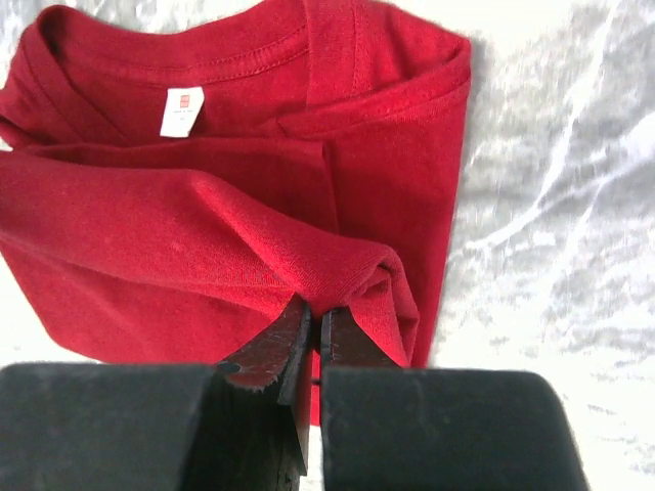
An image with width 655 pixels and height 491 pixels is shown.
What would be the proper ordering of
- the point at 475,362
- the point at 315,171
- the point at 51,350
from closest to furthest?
1. the point at 315,171
2. the point at 475,362
3. the point at 51,350

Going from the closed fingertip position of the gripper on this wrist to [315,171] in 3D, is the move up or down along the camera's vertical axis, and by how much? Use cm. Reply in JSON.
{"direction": "up", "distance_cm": 5.2}

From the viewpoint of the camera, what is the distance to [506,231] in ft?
0.60

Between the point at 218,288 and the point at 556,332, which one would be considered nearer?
the point at 218,288

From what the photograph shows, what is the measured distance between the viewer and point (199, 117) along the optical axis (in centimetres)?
20.5

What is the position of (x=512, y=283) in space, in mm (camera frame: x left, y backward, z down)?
(-85, -193, 19)

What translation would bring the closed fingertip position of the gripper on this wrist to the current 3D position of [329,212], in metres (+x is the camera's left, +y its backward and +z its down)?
(-0.002, -0.044, -0.033)

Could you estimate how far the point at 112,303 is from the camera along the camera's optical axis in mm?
234

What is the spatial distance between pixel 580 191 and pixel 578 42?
0.189 feet

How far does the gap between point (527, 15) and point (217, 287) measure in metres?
0.16

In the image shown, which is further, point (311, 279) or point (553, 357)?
point (553, 357)

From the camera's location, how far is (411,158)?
175mm

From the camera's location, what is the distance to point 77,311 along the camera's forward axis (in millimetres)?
256

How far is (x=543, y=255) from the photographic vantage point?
0.599 ft

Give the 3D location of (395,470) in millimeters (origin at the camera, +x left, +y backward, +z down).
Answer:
(-4, -29, 16)

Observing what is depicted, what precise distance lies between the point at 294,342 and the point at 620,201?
0.494 feet

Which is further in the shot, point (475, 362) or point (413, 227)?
point (475, 362)

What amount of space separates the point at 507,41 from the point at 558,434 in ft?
0.53

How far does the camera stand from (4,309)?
0.38m

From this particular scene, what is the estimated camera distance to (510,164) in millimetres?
172

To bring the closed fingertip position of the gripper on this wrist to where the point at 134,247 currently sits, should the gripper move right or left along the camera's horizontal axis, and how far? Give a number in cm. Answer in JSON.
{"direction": "left", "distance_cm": 7.6}

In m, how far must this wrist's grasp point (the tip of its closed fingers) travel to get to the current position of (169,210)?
0.07

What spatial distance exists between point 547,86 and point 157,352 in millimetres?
249

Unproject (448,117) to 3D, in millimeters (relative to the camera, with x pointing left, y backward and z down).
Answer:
(-46, -165, -52)

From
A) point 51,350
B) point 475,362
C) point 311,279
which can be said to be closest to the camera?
point 311,279

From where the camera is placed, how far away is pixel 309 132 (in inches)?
7.24

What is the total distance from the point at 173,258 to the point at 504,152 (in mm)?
143
